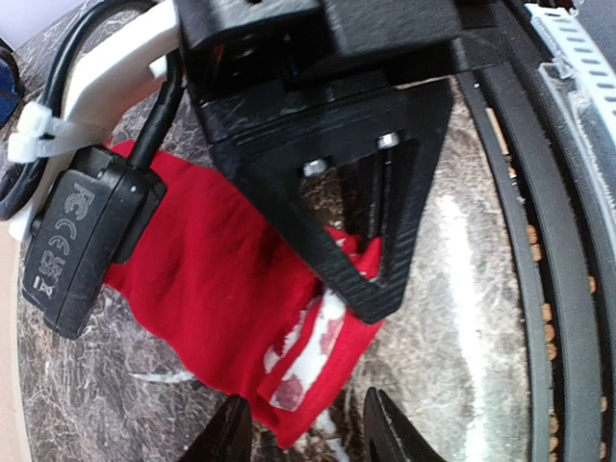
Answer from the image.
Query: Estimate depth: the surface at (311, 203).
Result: The surface at (311, 203) sits about 14.9 cm away.
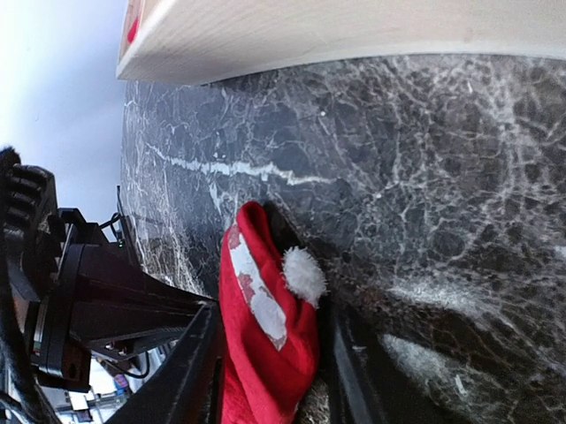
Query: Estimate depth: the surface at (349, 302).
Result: The surface at (349, 302) sits about 8.8 cm away.
